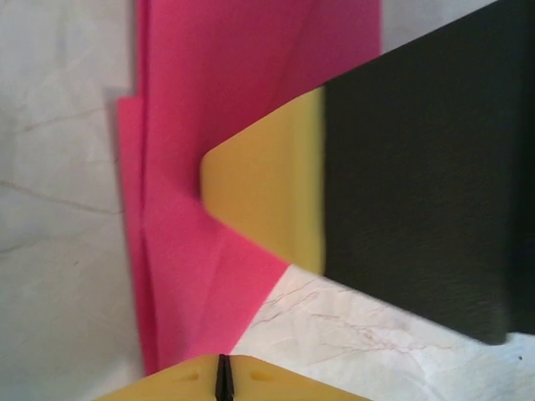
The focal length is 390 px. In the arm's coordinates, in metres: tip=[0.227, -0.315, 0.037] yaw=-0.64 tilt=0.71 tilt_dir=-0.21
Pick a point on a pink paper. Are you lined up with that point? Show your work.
Pink paper: at (225, 55)
Spot straight below the gripper: (182, 345)
Error right in the image ≈ 0.014 m
Error up in the image ≈ 0.078 m
Image right, in the arm's axes = (cos(yaw), sin(yaw)) = (cos(-0.64), sin(-0.64)) = (0.802, -0.597)
Image up, in the arm's axes = (-sin(yaw), cos(yaw)) = (0.597, 0.802)
Move = error right × image right + error up × image up = 0.014 × (0.802, -0.597) + 0.078 × (0.597, 0.802) = (0.058, 0.054) m
Target = tip + move = (0.227, -0.315) + (0.058, 0.054) = (0.285, -0.261) m
Distance to move = √(0.058² + 0.054²) = 0.079 m
Lined up (within 0.02 m)? 0.079 ≥ 0.02, so no
